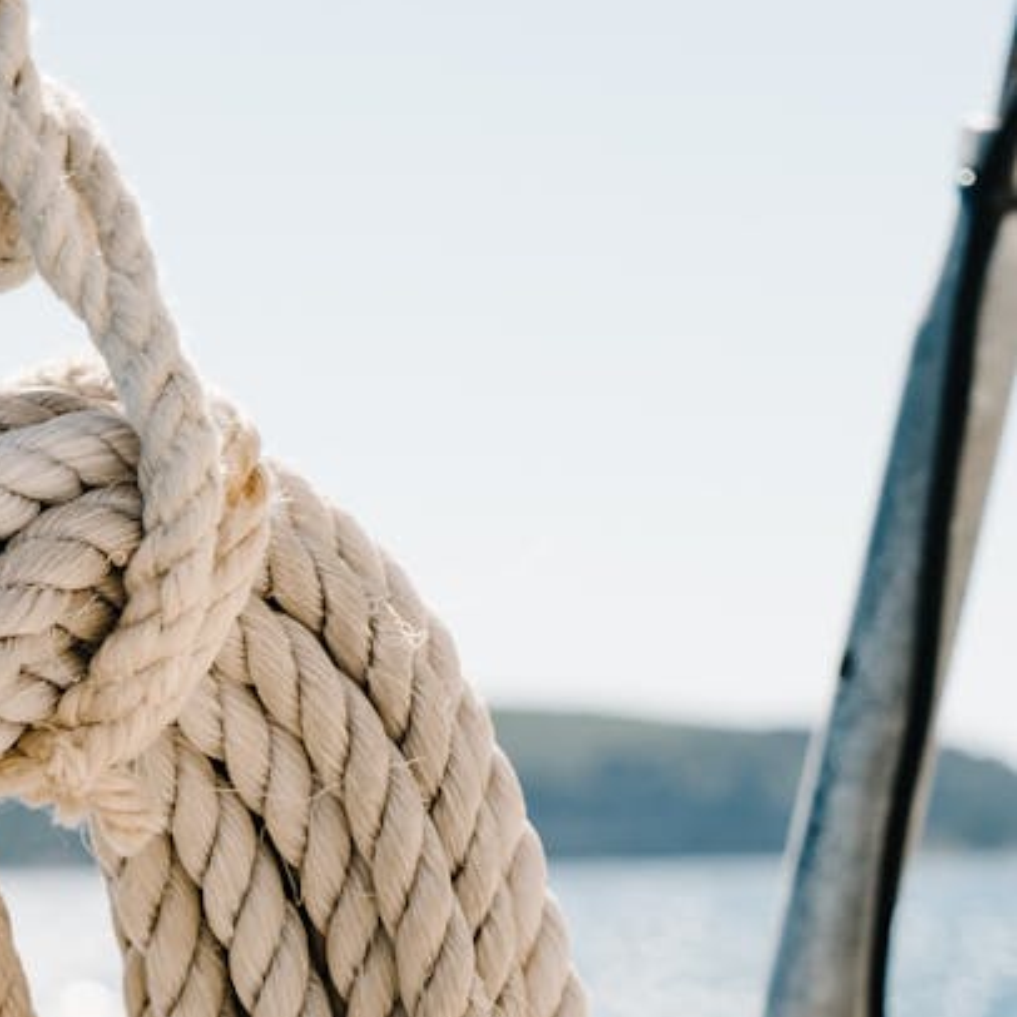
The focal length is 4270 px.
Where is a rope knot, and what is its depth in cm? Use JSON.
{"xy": [154, 662], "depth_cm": 87.7}
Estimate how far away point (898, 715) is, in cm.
131.3
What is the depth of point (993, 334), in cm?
129.3
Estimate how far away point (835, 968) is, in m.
1.327
